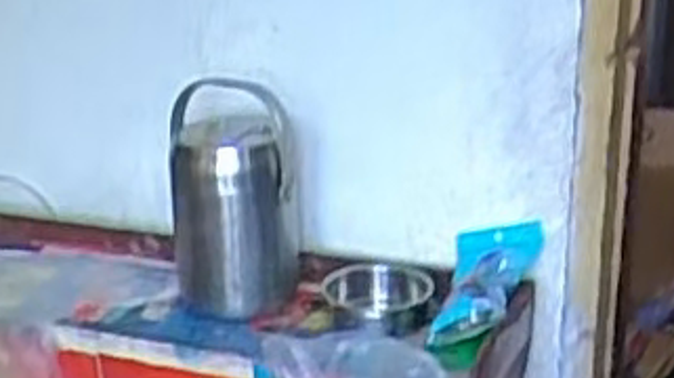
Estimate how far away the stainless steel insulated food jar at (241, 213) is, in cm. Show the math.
Edges: (229, 76), (238, 321)
True size: about 27.9 cm
Size in pixels = sqrt((238 - 229)^2 + (321 - 76)^2) = 245 px
Focal length: about 1210 px
Depth = focal length * true size / size in pixels = 1210 * 27.9 / 245 = 137.8 cm
